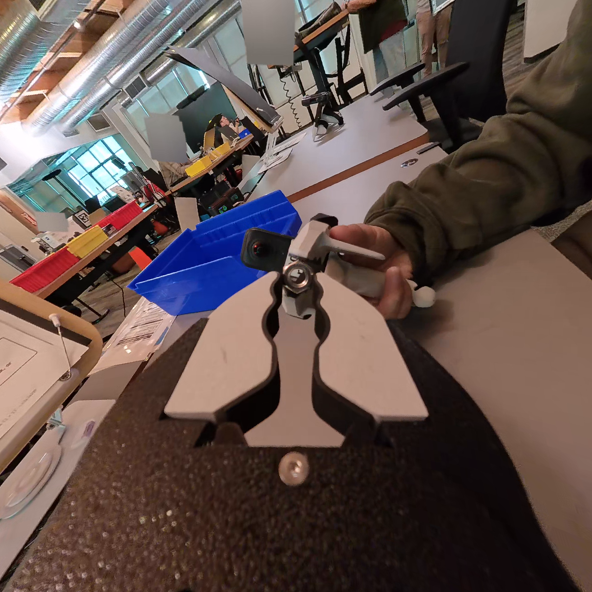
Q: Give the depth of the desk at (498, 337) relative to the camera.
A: 21.1 centimetres.
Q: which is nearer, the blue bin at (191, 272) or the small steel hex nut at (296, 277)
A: The small steel hex nut.
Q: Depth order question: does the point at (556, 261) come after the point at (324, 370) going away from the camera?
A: Yes.
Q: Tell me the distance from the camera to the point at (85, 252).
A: 164.2 centimetres.
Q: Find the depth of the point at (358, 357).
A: 7.8 centimetres.
